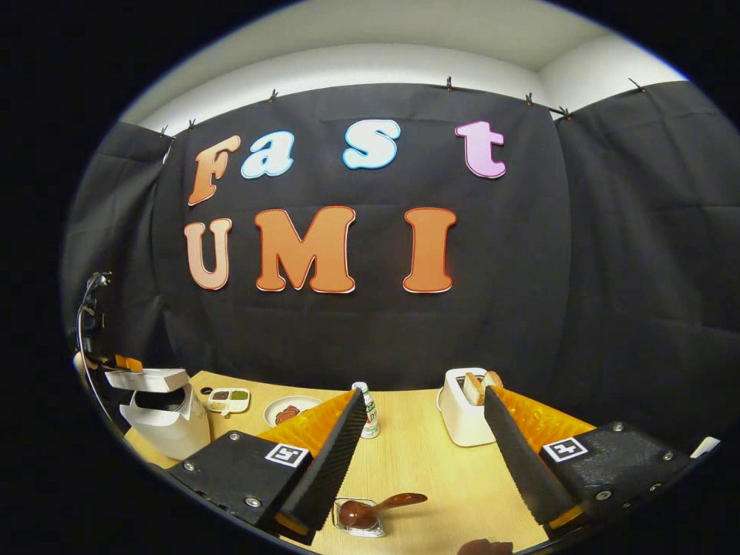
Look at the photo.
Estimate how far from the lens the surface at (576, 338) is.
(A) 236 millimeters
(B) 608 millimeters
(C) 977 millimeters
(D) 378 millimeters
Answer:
B
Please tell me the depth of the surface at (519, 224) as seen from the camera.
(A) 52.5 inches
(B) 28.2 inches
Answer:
B
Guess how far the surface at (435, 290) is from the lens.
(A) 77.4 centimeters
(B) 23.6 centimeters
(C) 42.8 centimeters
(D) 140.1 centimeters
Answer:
A
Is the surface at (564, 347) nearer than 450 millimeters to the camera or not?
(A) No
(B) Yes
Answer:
A
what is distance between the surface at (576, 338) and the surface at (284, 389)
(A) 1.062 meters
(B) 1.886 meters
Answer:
A
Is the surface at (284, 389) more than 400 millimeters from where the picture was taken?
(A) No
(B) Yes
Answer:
B
